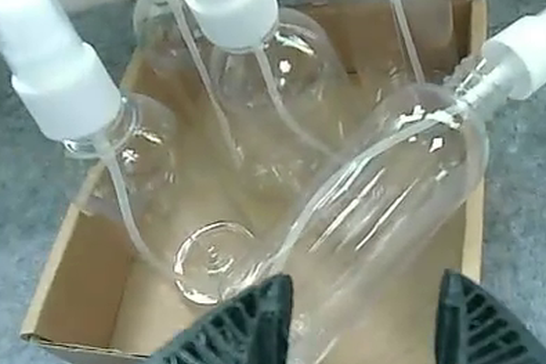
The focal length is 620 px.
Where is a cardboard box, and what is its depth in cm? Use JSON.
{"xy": [101, 313], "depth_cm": 25.2}
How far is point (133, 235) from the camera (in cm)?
22.3
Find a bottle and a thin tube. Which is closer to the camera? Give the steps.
Bottle: pixel (126, 133), depth ≈ 18.4 cm
Thin tube: pixel (402, 22), depth ≈ 23.0 cm
Depths: 18.4 < 23.0
Answer: bottle
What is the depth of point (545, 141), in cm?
26.1
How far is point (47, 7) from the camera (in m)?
0.16
